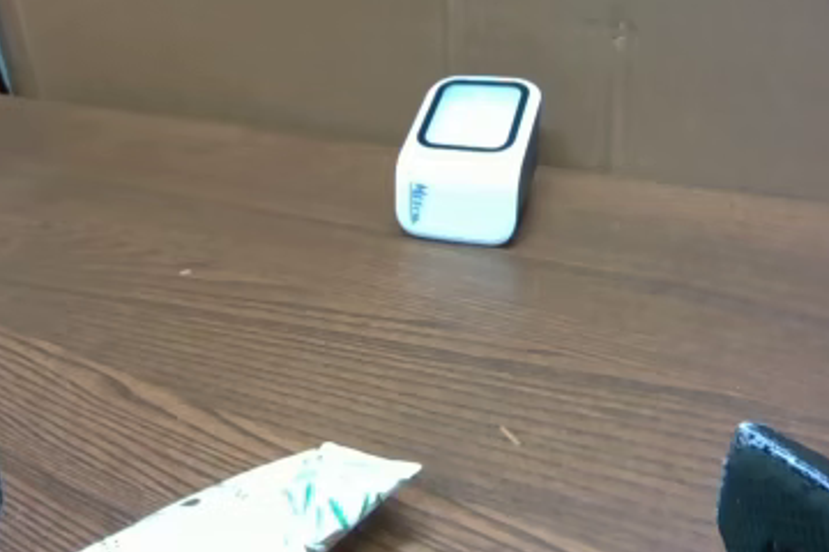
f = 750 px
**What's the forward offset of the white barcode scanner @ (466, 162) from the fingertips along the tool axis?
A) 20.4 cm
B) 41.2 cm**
B) 41.2 cm

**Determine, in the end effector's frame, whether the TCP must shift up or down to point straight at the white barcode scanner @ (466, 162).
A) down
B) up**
A) down

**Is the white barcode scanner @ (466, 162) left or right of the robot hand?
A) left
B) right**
B) right

